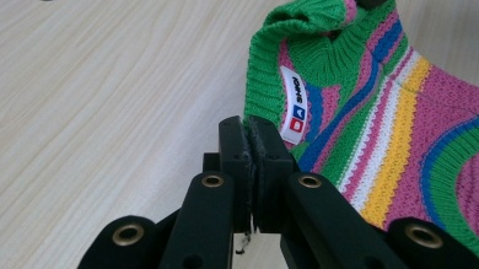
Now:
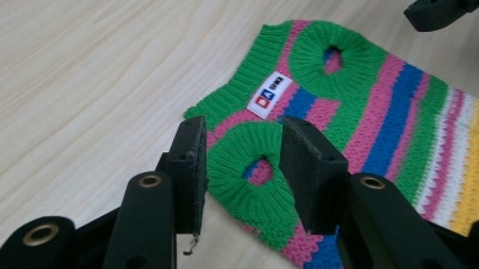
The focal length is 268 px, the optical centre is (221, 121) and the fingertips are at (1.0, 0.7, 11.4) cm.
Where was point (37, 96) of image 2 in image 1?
[39, 110]
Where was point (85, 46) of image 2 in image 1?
[71, 66]
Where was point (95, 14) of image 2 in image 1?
[75, 40]
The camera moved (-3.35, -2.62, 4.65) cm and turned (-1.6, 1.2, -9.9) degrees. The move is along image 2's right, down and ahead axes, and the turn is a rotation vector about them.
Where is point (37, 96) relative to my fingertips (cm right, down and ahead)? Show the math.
Match in image 1: (39, 110)
Lens distortion: small
Without the rotation = (39, 110) rotated by (1.6, -1.2, 9.9) degrees = (35, 70)
Shift in y = 70 - 96 = -26 px
Pixels from centre = 70 - 121 = -51 px
Depth = (focal length · move down - pixels from centre · move ahead) / shift = (268 · (-2.62) - (-51) · 4.65) / (-26) = (-702.16 - (-237.15)) / (-26) = -465.01 / (-26) = 17.9 cm
Right of the camera = (x - centre x) · depth / focal length = (37 - 221) · 17.9 / 268 = -12.3 cm
Down from the camera = (y - centre y) · depth / focal length = (96 - 121) · 17.9 / 268 = -1.7 cm
From the fingertips = (right, down, depth) - fingertips = (-12.3, -1.7, 17.9) - (1.0, 0.7, 11.4) = (-13.3, -2.4, 6.5) cm
Between the fingers? no
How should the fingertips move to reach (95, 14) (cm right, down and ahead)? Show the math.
Match in image 1: (75, 40)
Lens distortion: small
Without the rotation = (75, 40) rotated by (1.6, -1.2, 9.9) degrees = (83, 6)
Shift in x = 83 - 95 = -12 px
Pixels from centre = 83 - 221 = -138 px
Depth = (focal length · move right - pixels from centre · move ahead) / shift = (268 · (-3.35) - (-138) · 4.65) / (-12) = (-897.8 - (-641.7)) / (-12) = -256.1 / (-12) = 21.3 cm
Right of the camera ≈ -10.1 cm
Down from the camera ≈ -8.7 cm
From the fingertips = (right, down, depth) - fingertips = (-10.1, -8.7, 21.3) - (1.0, 0.7, 11.4) = (-11.1, -9.4, 9.9) cm
Between the fingers? no
